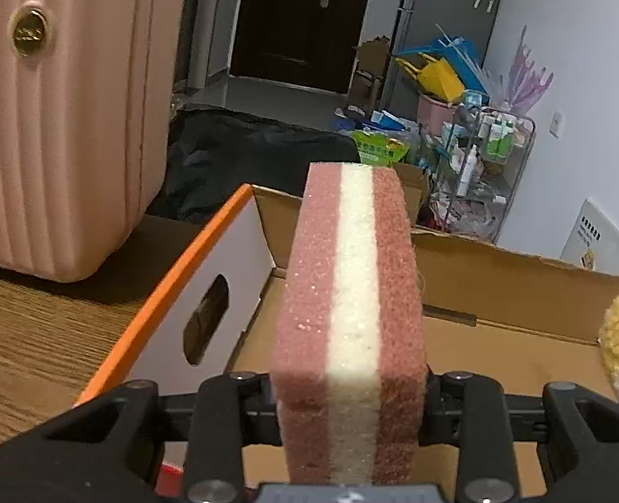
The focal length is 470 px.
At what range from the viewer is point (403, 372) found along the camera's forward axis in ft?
0.279

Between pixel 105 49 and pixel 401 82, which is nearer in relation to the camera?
pixel 105 49

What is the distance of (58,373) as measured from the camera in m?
0.243

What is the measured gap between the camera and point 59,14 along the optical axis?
7.88 inches

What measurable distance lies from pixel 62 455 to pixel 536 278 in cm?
33.5

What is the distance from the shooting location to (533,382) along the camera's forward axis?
0.988ft

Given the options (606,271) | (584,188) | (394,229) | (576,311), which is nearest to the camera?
(394,229)

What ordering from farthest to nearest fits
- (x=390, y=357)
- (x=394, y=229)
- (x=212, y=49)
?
(x=212, y=49), (x=394, y=229), (x=390, y=357)

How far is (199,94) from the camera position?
3.570 meters

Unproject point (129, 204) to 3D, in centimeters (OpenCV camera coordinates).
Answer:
(-12.5, -3.1, 31.0)

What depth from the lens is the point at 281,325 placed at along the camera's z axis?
0.314 ft

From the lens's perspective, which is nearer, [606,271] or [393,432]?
[393,432]

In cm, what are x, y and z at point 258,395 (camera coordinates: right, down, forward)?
(-1.2, 3.3, 10.6)

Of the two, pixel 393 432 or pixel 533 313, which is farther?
pixel 533 313

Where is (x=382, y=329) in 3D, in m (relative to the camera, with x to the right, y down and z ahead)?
(0.014, 0.016, 0.093)

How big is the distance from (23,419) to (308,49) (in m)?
4.469

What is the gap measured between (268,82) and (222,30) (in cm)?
76.7

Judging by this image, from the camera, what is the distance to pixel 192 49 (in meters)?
3.456

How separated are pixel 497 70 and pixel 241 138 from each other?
1757mm

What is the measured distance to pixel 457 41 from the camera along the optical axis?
84.81 inches

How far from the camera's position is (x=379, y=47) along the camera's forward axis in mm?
3722

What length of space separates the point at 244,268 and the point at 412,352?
22.9cm
